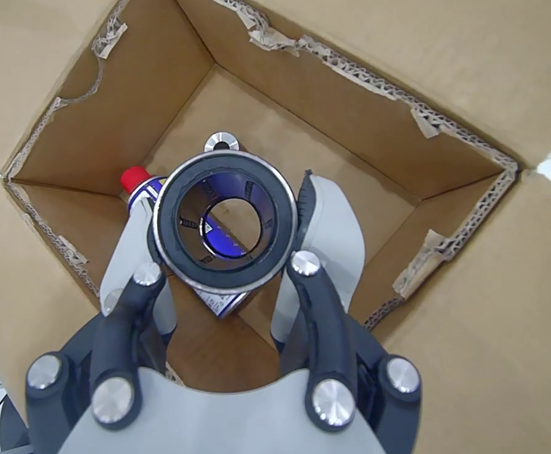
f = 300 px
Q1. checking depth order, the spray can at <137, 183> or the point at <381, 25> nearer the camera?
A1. point at <381, 25>

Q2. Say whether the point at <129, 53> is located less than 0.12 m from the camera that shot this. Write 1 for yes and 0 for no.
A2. 0

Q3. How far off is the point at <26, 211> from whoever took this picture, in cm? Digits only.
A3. 22

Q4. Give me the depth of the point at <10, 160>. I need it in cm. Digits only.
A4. 22

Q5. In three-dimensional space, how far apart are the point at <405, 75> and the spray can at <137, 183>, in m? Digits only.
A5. 0.28

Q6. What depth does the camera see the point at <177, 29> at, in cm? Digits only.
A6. 27

